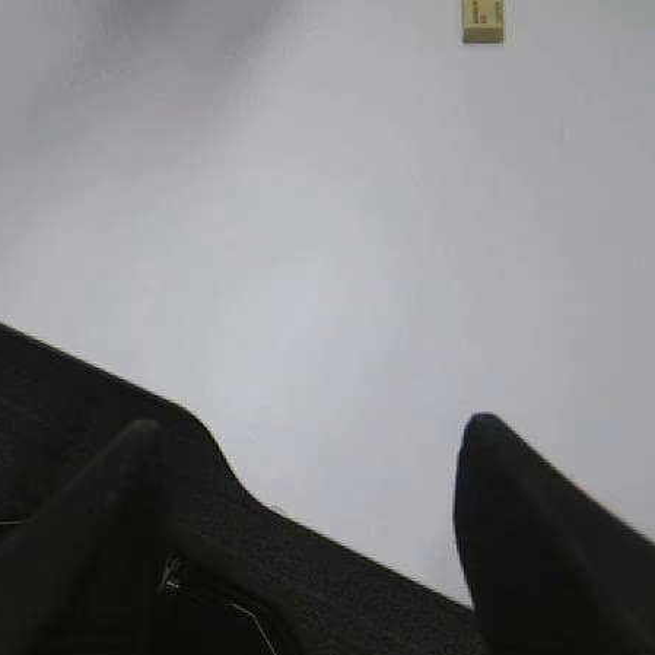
Measure the sideways offset of the small yellow eraser from the jaws. In centimeters, please. Reply in plain English. The off-center distance of the small yellow eraser from the gripper centerline is 10.2 cm to the right.
In the end effector frame, what up/down move lines me up with the small yellow eraser (centimeters)? Reply in plain English. The TCP, moving up or down in the tool frame to center on the small yellow eraser, needs to go 5.7 cm up.
remaining TCP advance to the small yellow eraser (centimeters)? Reply in plain English. The approach depth from the fingertips to the small yellow eraser is about 32.1 cm.
